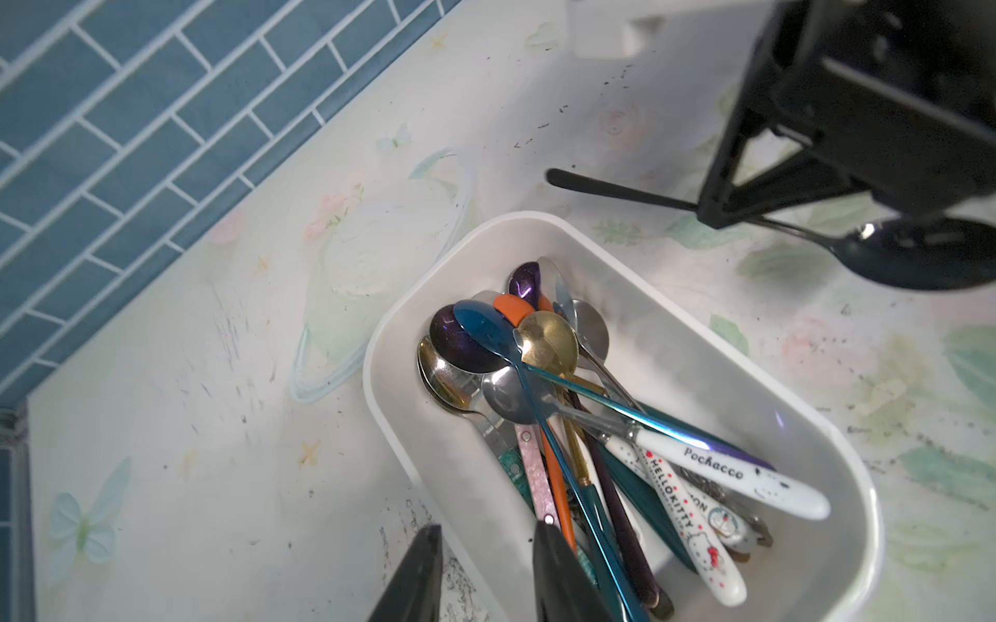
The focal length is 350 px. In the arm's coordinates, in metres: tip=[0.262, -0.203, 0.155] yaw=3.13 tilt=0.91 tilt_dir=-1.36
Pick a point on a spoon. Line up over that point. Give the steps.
Spoon: at (620, 191)
Spot straight below the gripper: (547, 509)
Offset right in the picture ≈ 0.074 m
Offset up in the picture ≈ 0.224 m
Picture right, in the arm's axes = (cos(yaw), sin(yaw)) = (cos(3.13), sin(3.13)) = (-1.000, 0.012)
Picture up, in the arm's axes = (-sin(yaw), cos(yaw)) = (-0.012, -1.000)
Move = offset right × picture right + offset up × picture up = 0.074 × (-1.000, 0.012) + 0.224 × (-0.012, -1.000) = (-0.077, -0.223) m
Target = tip + move = (0.262, -0.203) + (-0.077, -0.223) = (0.185, -0.426) m
Distance to move = √((-0.077)² + (-0.223)²) = 0.236 m
Lined up before moving (within 0.02 m)? 0.236 ≥ 0.02, so no
